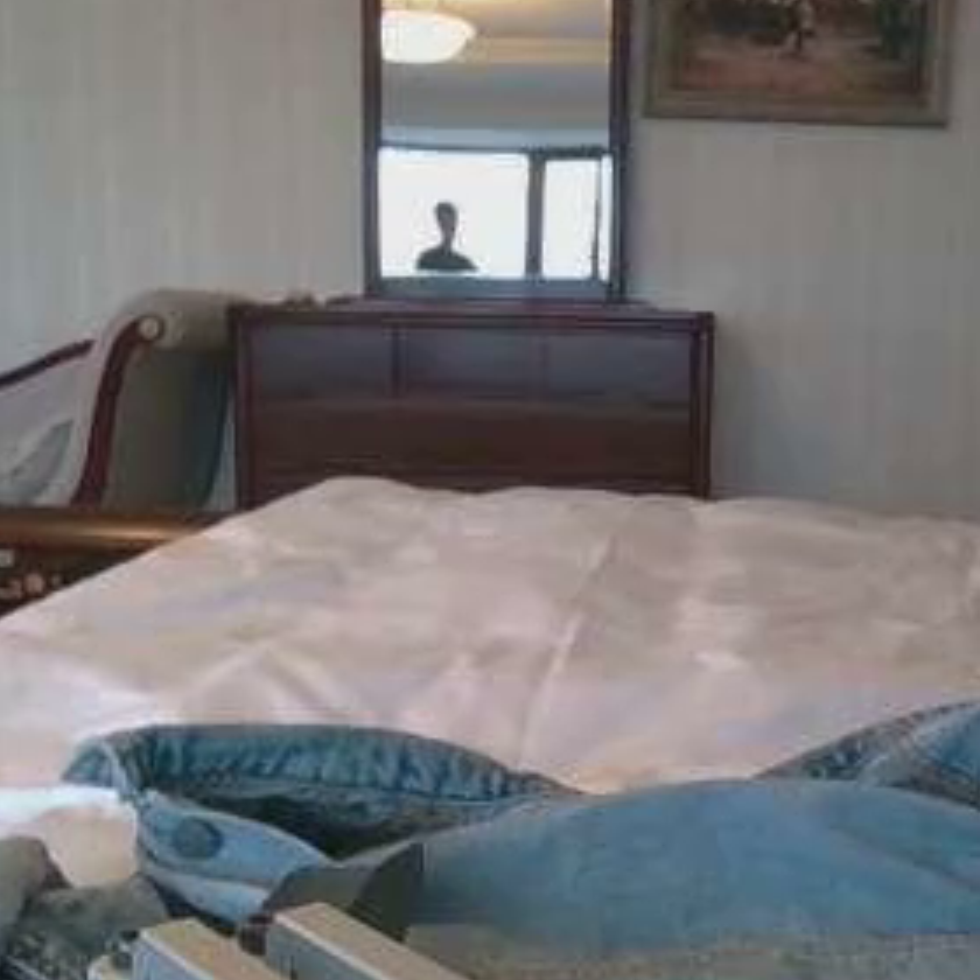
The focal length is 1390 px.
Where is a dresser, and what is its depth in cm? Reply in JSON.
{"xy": [418, 393], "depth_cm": 331.2}
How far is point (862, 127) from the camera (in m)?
3.66
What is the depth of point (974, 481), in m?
3.81
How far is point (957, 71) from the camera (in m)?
3.64
